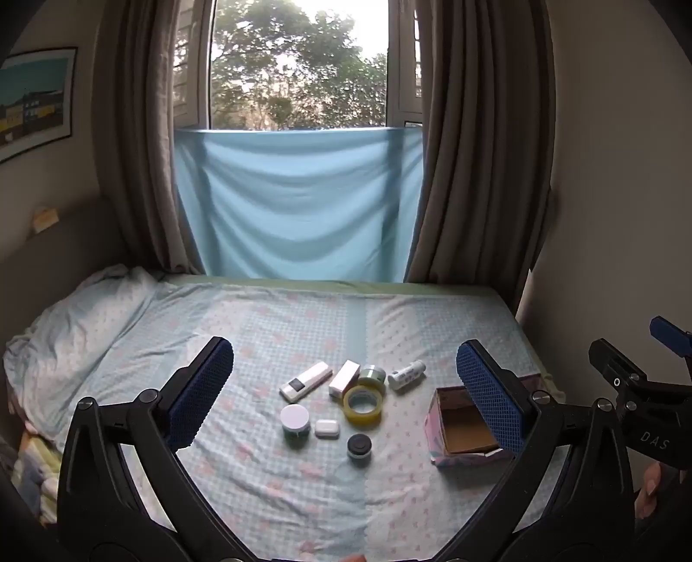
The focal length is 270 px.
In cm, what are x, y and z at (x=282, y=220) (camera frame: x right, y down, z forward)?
(-30.9, -21.1, 124.3)

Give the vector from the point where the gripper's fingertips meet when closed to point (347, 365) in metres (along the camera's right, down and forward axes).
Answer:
(0.002, 0.244, 0.567)

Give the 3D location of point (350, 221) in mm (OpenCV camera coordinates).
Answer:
(17, -200, 1231)

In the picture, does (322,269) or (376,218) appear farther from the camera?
(322,269)

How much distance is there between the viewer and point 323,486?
42.0 cm

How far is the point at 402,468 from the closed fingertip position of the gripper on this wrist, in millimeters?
551

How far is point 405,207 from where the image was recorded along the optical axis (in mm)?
1192

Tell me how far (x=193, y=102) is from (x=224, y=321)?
104.5cm

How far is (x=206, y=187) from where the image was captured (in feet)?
3.829

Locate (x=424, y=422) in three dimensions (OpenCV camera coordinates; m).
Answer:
(0.196, 0.396, 0.566)

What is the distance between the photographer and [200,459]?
1.419ft

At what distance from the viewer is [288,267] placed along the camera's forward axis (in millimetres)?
1354

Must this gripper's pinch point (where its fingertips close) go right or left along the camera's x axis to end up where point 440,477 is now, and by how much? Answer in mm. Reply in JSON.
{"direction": "right", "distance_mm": 208}

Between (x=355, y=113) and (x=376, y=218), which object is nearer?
(x=355, y=113)

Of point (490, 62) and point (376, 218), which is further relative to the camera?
point (376, 218)

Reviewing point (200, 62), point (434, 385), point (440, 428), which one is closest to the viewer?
point (440, 428)

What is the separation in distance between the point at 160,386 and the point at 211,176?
97.5 cm

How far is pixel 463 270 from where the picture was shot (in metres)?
1.113

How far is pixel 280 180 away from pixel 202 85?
25.91 inches

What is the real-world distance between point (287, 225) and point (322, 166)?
1.092ft

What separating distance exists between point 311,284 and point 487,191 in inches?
32.03

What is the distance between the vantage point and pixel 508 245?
1.012 meters

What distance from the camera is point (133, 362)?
648 mm

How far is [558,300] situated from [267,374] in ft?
3.541

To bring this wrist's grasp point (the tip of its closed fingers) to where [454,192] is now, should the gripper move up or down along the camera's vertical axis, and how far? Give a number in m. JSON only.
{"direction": "up", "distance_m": 0.308}

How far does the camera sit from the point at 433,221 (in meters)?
1.001

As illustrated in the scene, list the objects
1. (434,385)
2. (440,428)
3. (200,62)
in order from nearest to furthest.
(440,428) < (434,385) < (200,62)
